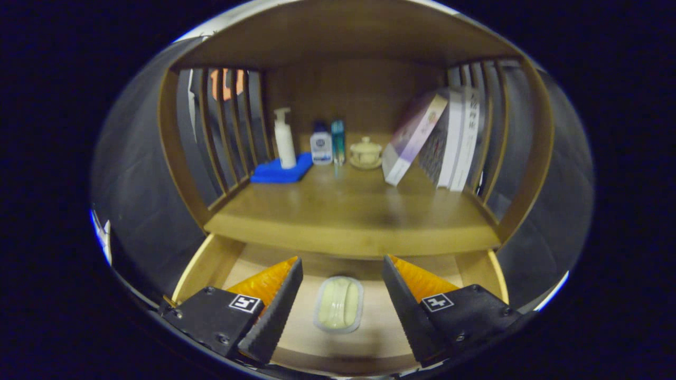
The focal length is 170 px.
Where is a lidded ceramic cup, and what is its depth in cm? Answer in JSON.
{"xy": [365, 153], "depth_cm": 41.2}
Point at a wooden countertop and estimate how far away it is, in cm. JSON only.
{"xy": [348, 211], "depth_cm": 30.0}
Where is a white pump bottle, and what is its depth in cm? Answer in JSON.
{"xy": [284, 140], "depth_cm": 41.9}
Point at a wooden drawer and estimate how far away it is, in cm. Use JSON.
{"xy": [209, 264], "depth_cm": 23.1}
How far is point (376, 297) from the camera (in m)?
0.247
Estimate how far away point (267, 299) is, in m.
0.075
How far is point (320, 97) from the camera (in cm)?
40.8
